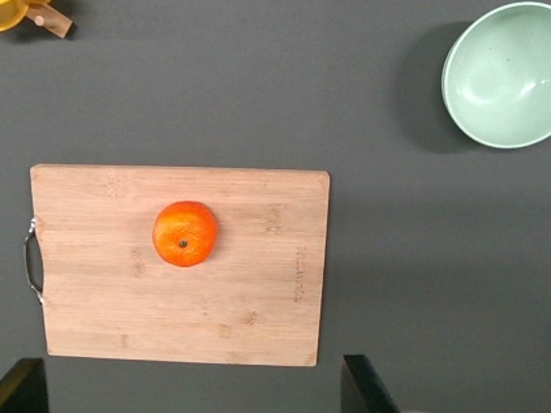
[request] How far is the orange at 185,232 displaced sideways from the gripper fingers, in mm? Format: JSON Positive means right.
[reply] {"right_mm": -33}
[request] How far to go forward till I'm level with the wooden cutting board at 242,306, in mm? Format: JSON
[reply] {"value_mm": 420}
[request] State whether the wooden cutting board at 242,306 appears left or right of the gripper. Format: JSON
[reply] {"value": "right"}
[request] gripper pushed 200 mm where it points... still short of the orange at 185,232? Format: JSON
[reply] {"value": true}
